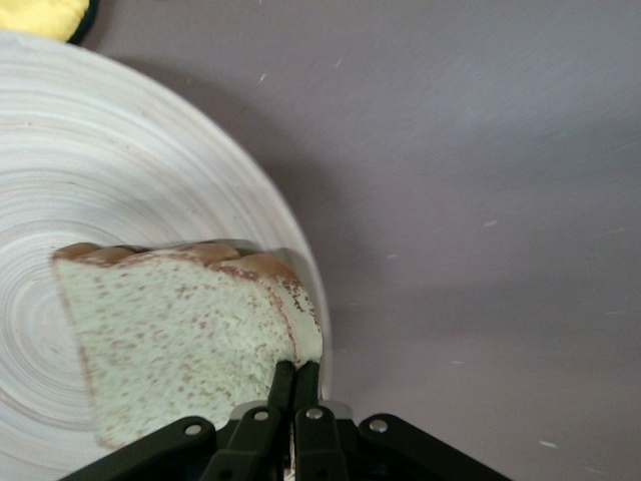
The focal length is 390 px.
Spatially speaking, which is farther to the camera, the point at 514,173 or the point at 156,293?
the point at 514,173

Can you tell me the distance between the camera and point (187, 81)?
0.671ft

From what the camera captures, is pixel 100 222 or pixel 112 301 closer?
pixel 112 301

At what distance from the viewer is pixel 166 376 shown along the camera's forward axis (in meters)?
0.177

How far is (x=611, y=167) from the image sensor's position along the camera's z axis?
20.9cm

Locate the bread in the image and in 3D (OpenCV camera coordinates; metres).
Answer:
(180,336), at (-0.064, 0.042, 0.174)

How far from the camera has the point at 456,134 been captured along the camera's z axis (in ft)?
0.681

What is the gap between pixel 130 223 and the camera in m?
0.200

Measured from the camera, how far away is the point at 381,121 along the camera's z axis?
0.207m

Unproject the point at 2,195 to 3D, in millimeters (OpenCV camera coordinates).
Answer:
(-165, -24, 197)

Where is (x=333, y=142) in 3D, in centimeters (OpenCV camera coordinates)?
(0.6, -5.4, 21.0)

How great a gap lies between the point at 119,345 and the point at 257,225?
0.278 feet

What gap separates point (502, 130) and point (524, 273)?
82mm

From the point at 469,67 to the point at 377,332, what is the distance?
155 millimetres

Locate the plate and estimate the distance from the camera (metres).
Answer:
(110, 170), 0.189 metres

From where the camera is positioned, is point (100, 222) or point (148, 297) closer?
point (148, 297)

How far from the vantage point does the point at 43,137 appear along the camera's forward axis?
0.604 ft

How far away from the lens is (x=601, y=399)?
24.0cm

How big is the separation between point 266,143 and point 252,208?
0.139ft
